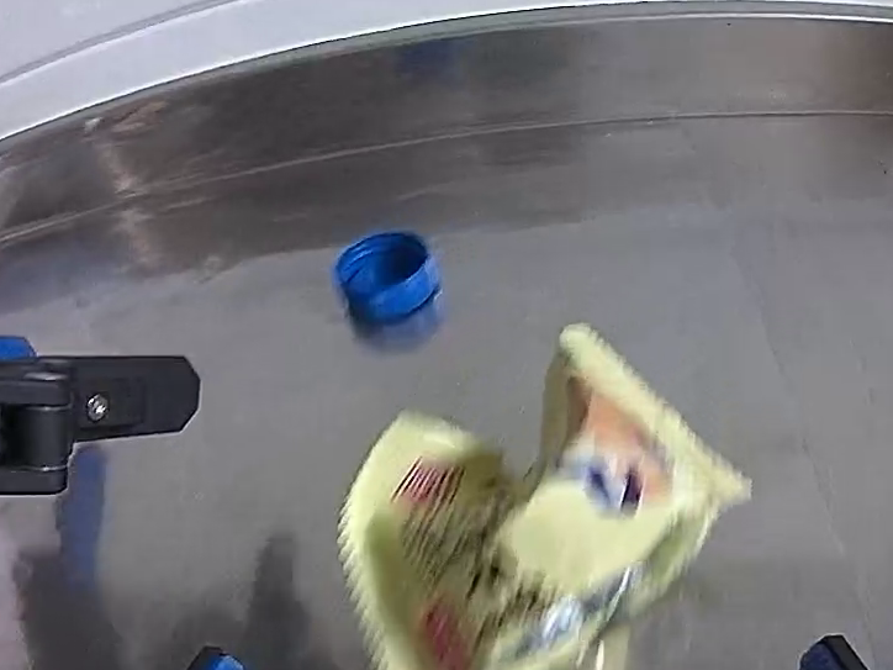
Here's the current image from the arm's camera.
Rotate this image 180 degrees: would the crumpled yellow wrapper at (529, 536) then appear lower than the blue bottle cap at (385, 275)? No
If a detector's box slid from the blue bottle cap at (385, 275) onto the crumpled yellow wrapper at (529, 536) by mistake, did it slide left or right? Right
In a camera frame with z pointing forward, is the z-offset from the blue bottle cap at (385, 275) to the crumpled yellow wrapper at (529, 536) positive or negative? Negative
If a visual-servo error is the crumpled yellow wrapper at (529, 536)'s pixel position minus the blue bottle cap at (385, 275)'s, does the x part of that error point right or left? Right
